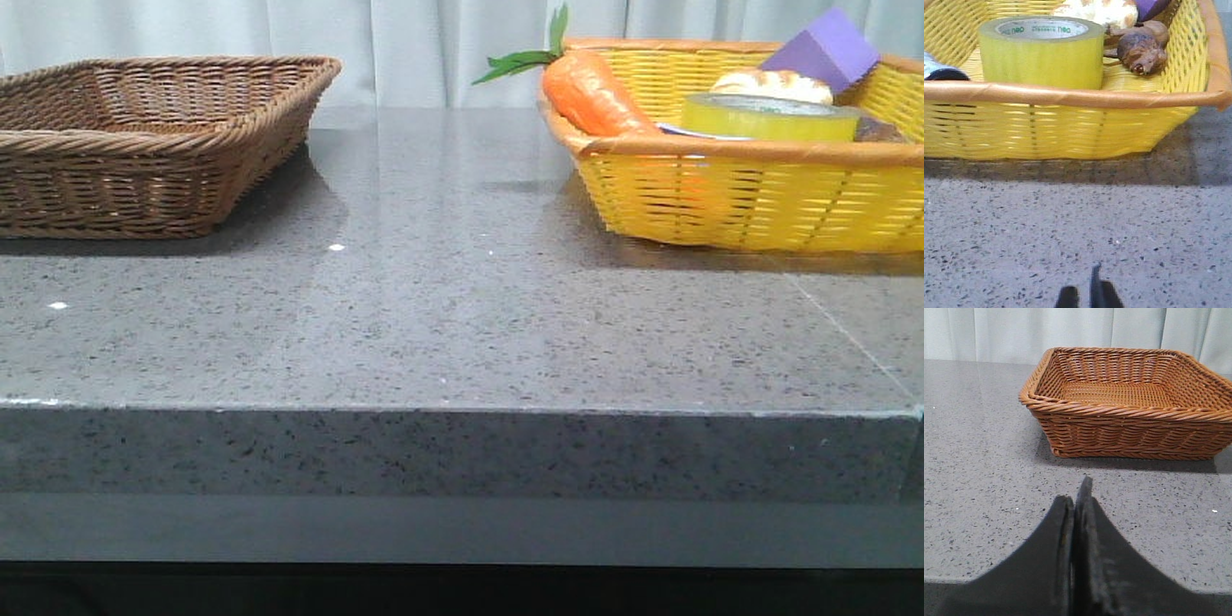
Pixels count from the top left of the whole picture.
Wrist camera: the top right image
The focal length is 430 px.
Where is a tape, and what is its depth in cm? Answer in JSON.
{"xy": [1043, 51], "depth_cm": 34.2}
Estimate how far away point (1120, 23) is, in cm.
45.3
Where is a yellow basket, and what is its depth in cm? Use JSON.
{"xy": [1021, 122], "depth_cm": 25.2}
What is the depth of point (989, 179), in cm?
28.1
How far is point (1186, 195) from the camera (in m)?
0.26
